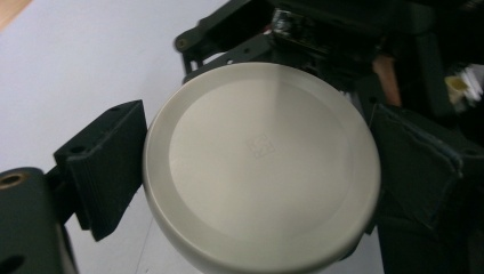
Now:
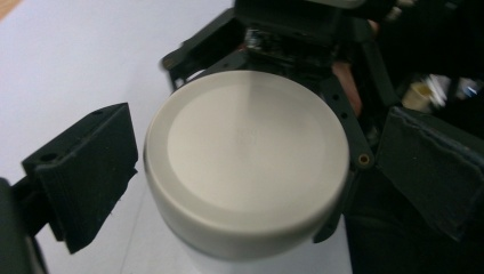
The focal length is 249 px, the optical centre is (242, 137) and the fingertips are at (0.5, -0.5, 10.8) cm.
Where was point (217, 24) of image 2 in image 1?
[240, 1]
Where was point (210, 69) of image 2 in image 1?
[229, 52]
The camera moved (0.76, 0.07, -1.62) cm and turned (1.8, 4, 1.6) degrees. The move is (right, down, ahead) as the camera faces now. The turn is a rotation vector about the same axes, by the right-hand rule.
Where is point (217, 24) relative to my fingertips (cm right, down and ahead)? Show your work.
In image 1: (240, 1)
Lens distortion: small
Corrected for the turn = (240, 1) rotated by (-1.8, -4, -1.6) degrees = (219, 11)
Shift in y = 11 - 24 = -13 px
Pixels from centre = 11 - 137 = -126 px
Depth = (focal length * move down - pixels from centre * move ahead) / shift = (249 * 0.07 - (-126) * (-1.62)) / (-13) = (17.43 - 204.12) / (-13) = -186.69 / (-13) = 14.4 cm
Right of the camera = (x - centre x) * depth / focal length = (217 - 242) * 14.4 / 249 = -1.4 cm
Down from the camera = (y - centre y) * depth / focal length = (24 - 137) * 14.4 / 249 = -6.5 cm
Offset = (right, down, depth) - fingertips = (-1.4, -6.5, 14.4) - (0.5, -0.5, 10.8) = (-1.9, -6.0, 3.6) cm
Between the fingers? no
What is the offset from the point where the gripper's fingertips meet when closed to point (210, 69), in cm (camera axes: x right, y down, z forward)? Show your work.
In image 1: (229, 52)
Lens distortion: small
Corrected for the turn = (229, 52) rotated by (-1.8, -4, -1.6) degrees = (209, 61)
Shift in y = 61 - 69 = -8 px, too small to triangulate
Depth ~ 14.2 cm
Right of the camera = (x - centre x) * depth / focal length = (210 - 242) * 14.2 / 249 = -1.8 cm
Down from the camera = (y - centre y) * depth / focal length = (69 - 137) * 14.2 / 249 = -3.9 cm
Offset = (right, down, depth) - fingertips = (-1.8, -3.9, 14.2) - (0.5, -0.5, 10.8) = (-2.3, -3.4, 3.4) cm
Between the fingers? no
